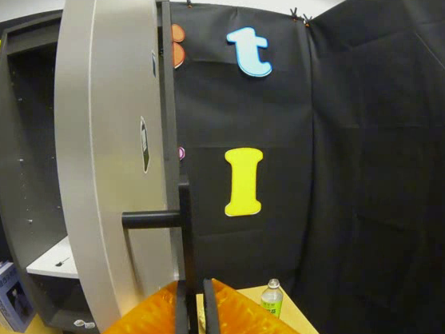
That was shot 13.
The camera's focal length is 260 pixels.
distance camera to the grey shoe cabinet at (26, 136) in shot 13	0.480 meters
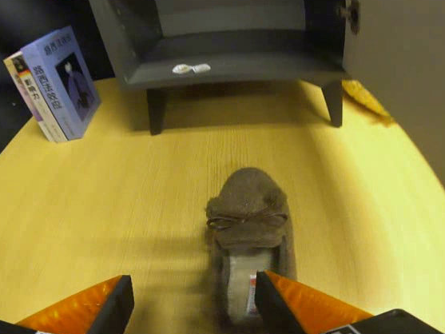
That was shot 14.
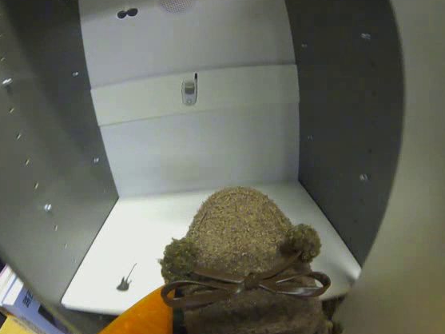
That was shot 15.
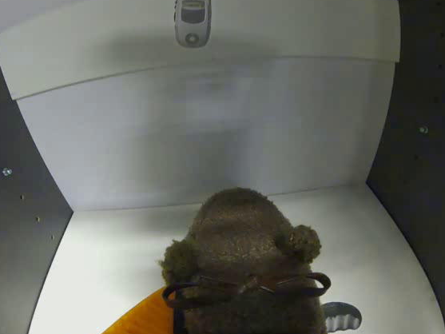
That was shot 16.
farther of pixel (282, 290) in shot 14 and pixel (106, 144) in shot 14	Pixel (106, 144) in shot 14
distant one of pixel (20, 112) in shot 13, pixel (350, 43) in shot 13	Pixel (350, 43) in shot 13
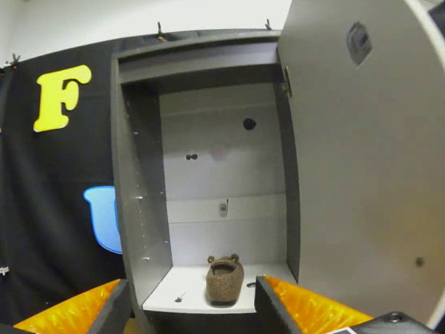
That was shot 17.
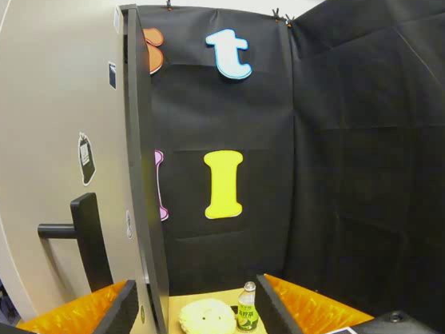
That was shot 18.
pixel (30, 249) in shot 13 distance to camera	0.445 meters
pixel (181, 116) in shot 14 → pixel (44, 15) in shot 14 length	0.576 meters
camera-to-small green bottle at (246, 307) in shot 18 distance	0.594 meters
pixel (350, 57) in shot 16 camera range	0.184 meters
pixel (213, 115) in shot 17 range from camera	0.744 meters
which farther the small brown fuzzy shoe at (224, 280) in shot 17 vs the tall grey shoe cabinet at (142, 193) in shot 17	The tall grey shoe cabinet
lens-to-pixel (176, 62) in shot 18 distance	0.946 meters
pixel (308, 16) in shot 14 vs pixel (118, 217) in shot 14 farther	Pixel (308, 16) in shot 14
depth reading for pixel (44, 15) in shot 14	0.505 meters
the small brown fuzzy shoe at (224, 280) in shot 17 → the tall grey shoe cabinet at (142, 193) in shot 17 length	0.283 meters
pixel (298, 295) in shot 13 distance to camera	1.203 meters
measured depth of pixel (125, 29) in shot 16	0.157 meters
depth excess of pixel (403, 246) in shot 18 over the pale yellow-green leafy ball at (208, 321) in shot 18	0.085 meters
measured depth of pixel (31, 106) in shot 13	0.495 meters
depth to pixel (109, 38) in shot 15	0.357 meters
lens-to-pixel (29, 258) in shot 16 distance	0.181 meters
